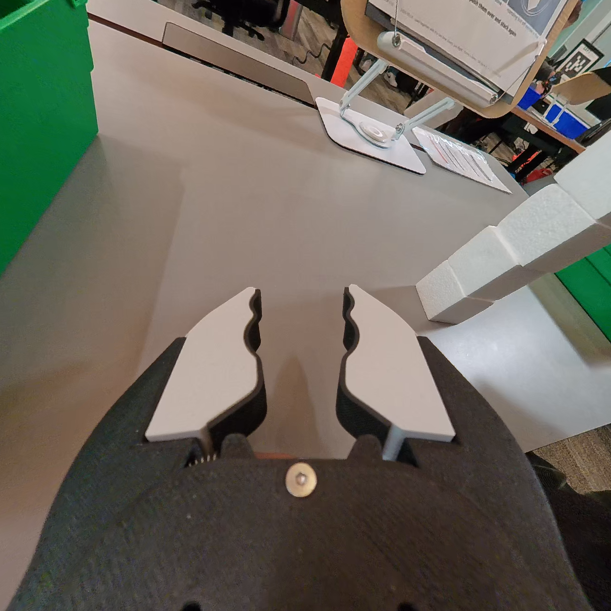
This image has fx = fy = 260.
Estimate depth: the surface at <75, 140>.
1: 44 millimetres
2: 21 millimetres
3: 94 millimetres
4: 202 millimetres
Answer:
4
Estimate depth: the surface at <343, 34>.
1: 1531 millimetres
2: 2301 millimetres
3: 1019 millimetres
Answer:
1
Estimate depth: the surface at <311, 64>.
1: 2069 millimetres
2: 2939 millimetres
Answer:
2
Estimate depth: the surface at <119, 63>.
1: 314 millimetres
2: 143 millimetres
3: 689 millimetres
4: 1509 millimetres
Answer:
1
